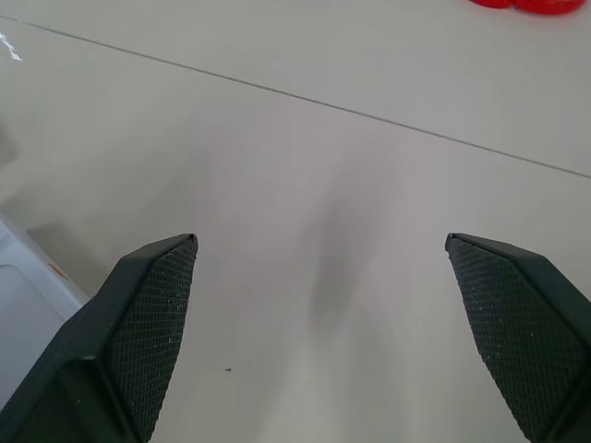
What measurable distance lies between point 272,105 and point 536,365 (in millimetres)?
215

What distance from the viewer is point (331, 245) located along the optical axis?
7.15 inches

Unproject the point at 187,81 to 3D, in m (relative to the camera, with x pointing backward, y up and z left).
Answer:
(-0.262, 0.101, 0.074)

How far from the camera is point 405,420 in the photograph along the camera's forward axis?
134 millimetres

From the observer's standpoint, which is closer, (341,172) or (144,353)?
(144,353)

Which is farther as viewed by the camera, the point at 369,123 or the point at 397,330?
the point at 369,123

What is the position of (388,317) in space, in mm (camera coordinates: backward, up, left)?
(-159, -42, -43)

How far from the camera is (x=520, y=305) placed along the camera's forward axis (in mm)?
70

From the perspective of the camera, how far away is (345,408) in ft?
0.459

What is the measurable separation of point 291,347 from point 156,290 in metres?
0.094

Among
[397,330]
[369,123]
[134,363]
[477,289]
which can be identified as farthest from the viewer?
[369,123]

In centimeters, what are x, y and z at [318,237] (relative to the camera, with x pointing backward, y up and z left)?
(-18.4, -0.8, -1.4)

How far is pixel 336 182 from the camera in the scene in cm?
20.5

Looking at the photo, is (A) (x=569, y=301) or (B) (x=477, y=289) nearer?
(A) (x=569, y=301)

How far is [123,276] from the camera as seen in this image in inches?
2.70

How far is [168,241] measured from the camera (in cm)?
9.3

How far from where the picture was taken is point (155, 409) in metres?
0.071

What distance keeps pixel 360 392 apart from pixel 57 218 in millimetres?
177

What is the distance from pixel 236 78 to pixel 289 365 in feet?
0.661

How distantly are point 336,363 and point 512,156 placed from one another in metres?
0.165

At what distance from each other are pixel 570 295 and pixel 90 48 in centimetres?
34.7

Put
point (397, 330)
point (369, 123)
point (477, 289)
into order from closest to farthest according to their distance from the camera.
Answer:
1. point (477, 289)
2. point (397, 330)
3. point (369, 123)

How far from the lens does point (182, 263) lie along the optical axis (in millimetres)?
91
